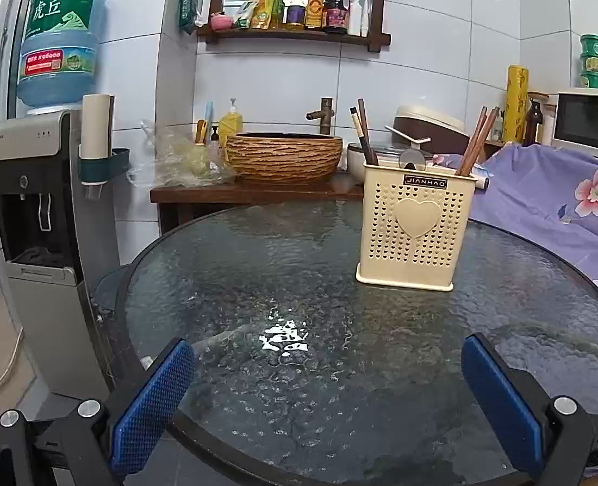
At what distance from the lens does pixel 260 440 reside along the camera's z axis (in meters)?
0.209

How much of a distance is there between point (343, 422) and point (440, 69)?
1.469 metres

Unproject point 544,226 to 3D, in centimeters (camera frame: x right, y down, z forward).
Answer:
(67.7, -4.6, 74.4)

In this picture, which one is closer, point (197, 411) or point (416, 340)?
point (197, 411)

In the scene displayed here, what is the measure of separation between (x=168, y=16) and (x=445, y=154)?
1074mm

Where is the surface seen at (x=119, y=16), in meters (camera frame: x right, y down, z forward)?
(-0.591, -0.711, 0.767)

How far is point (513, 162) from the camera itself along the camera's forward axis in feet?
3.475

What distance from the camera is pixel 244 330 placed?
0.338 meters

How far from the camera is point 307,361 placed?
0.295 meters

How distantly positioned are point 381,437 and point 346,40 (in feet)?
4.372

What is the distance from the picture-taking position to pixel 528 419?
58mm

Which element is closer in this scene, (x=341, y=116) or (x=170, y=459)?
(x=170, y=459)

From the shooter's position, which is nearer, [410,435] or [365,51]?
[410,435]

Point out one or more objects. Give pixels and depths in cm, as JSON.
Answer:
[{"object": "holder", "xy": [414, 223], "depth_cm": 39.4}, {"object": "bench", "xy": [438, 424], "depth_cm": 21.5}]

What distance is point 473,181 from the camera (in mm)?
356

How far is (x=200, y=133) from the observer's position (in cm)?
124.0

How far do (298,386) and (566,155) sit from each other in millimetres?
1143

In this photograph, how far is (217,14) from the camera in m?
1.055
